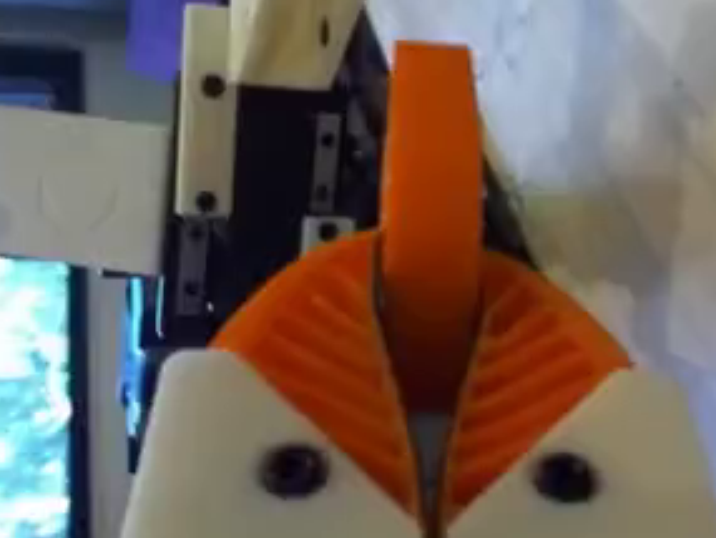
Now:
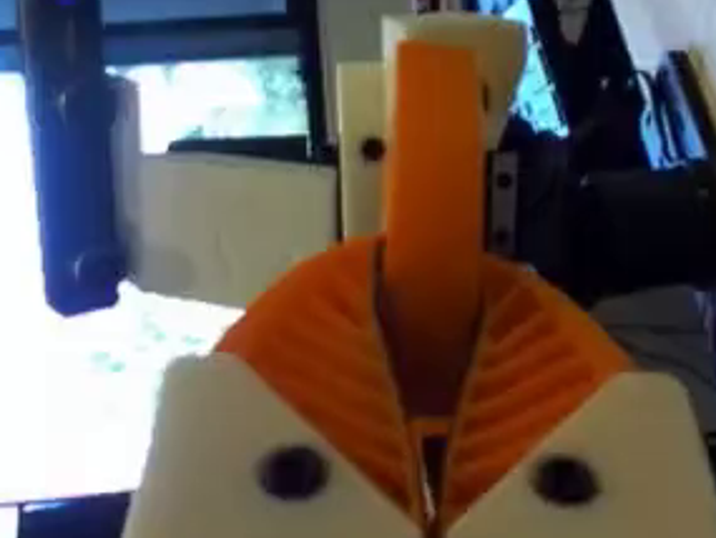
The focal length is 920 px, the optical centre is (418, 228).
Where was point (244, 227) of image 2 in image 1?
[63, 185]
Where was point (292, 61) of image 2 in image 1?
hidden
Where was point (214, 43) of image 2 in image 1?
out of view
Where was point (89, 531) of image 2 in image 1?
out of view
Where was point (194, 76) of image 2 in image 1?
out of view
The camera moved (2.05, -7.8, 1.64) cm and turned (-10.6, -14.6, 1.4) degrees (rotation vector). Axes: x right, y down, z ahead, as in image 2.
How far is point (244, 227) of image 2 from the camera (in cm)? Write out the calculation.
Match in image 1: (63, 185)
Lens distortion: small
With the camera's turn undone = (63, 185) rotated by (10.6, 14.6, -1.4) degrees = (305, 24)
Shift in y = 24 − 227 = -203 px
Pixels from centre = 24 − 228 = -204 px
Depth = (focal length × move down − pixels from centre × move ahead) / shift = (920 × (-7.8) − (-204) × 1.64) / (-203) = (-7176 − (-334.56)) / (-203) = -6841.44 / (-203) = 33.7 cm
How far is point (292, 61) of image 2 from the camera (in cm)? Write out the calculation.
Match in image 1: hidden, so can't triangulate
Estimated depth ≈ 325.4 cm
